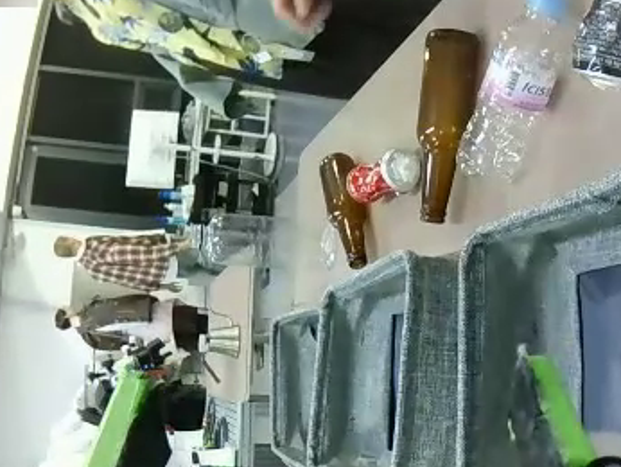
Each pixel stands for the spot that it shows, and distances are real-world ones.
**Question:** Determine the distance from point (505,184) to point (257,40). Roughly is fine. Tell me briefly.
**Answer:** About 0.9 m apart.

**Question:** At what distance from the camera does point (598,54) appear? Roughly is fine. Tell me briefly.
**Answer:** Looks like 0.4 m.

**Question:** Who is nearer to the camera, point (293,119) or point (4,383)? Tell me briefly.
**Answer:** Point (293,119) is closest.

